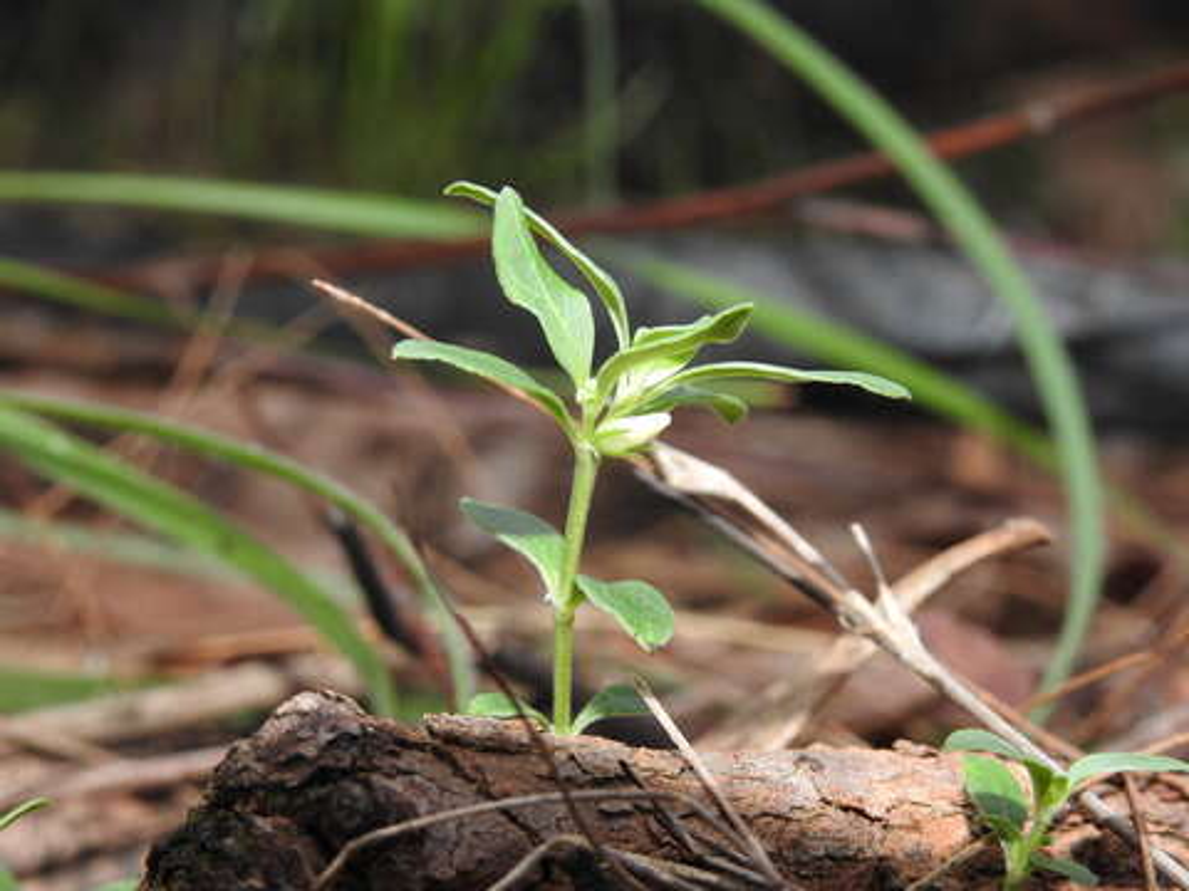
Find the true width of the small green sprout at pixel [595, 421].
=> 0.061 metres
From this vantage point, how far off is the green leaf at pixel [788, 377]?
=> 0.266 metres
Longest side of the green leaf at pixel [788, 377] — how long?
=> 0.030 metres
